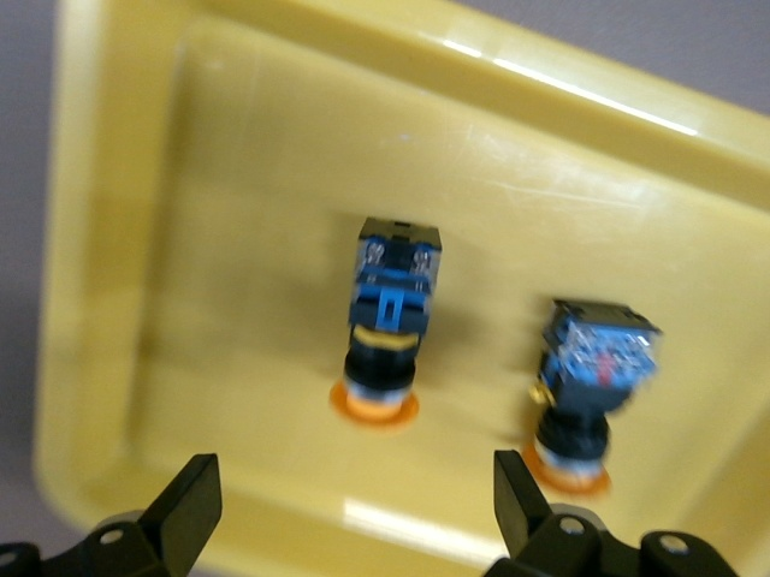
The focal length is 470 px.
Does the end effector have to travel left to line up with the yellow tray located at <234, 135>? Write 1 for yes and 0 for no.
1
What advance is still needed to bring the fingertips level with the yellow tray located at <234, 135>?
Around 3.2 centimeters
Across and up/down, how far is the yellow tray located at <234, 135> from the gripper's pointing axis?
Left: 4.9 centimeters; up: 11.8 centimeters
